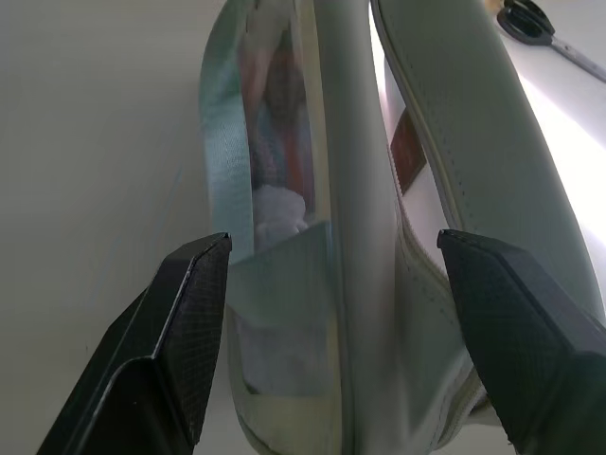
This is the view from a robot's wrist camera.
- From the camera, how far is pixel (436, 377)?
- about 91 millimetres
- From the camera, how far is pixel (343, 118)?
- about 100 millimetres
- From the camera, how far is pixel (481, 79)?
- about 116 millimetres
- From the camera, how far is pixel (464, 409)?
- about 94 millimetres
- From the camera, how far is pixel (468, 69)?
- about 118 millimetres
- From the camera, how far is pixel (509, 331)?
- about 69 millimetres
